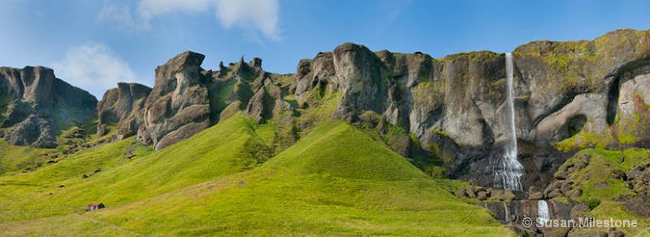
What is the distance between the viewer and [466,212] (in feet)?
250

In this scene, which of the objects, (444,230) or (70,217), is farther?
(70,217)

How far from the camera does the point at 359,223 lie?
6656cm

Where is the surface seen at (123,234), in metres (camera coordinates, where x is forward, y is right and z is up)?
(60.19, -29.21, -16.76)

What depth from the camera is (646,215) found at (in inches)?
2803

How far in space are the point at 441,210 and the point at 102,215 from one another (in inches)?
2437

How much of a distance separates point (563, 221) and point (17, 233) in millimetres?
91578

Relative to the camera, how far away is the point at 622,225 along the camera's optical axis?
68000mm

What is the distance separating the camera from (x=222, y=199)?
250 ft

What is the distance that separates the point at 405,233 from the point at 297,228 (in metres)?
15.9

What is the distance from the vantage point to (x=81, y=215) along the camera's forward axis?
252ft

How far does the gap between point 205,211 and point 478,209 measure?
166ft

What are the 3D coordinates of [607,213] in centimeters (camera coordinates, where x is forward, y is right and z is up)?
(7200, 4906, -1652)

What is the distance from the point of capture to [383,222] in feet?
224

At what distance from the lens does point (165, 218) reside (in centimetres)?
6606

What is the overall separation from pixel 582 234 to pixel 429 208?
81.7ft

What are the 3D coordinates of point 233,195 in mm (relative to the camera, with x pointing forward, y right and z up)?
(78812, -17387, -14527)

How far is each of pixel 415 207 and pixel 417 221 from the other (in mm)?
8922

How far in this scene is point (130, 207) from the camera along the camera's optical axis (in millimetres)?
79250

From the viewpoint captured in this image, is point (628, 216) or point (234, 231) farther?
point (628, 216)
